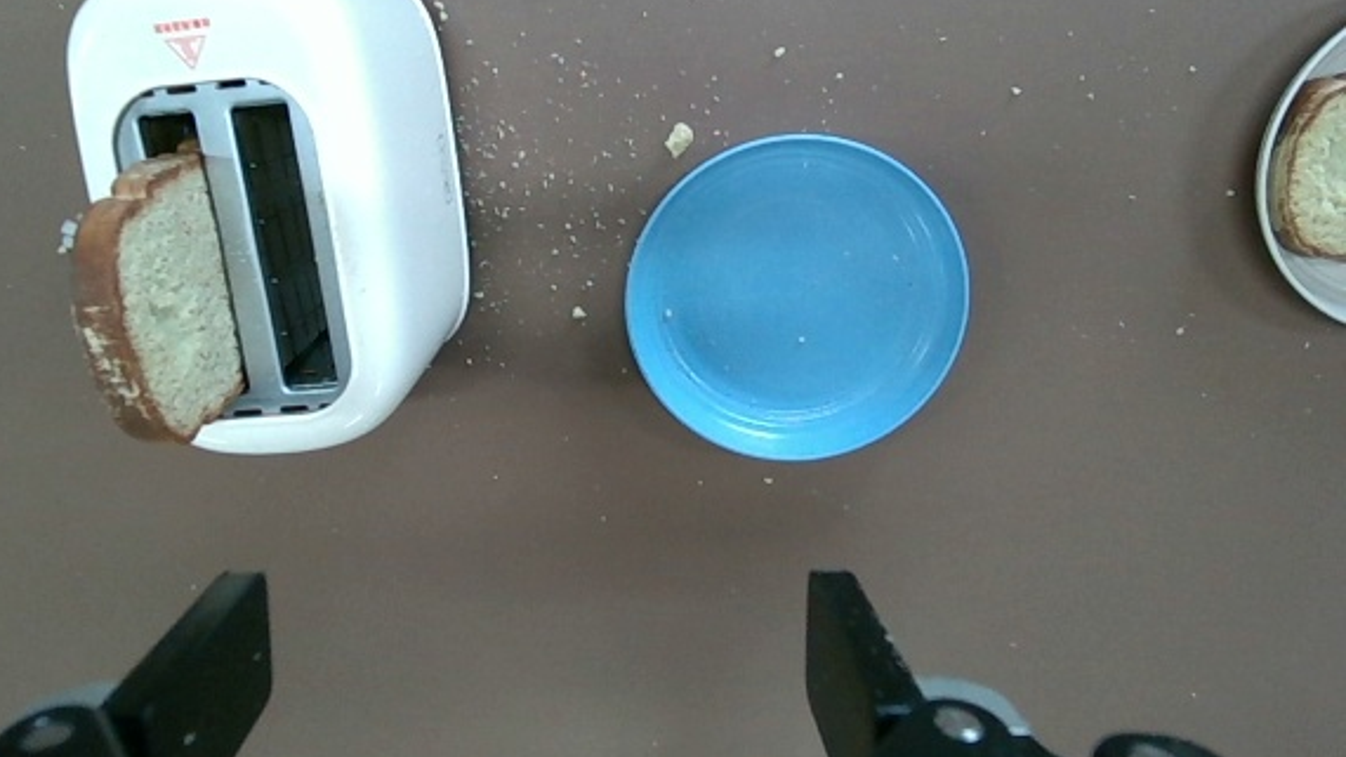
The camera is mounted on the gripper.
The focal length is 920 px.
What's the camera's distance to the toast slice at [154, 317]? about 34.6 cm
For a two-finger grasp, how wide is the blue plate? about 19.8 cm
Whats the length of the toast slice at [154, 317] about 10.6 cm
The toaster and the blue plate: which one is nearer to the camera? the toaster
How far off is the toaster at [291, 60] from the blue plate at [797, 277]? about 31.4 cm
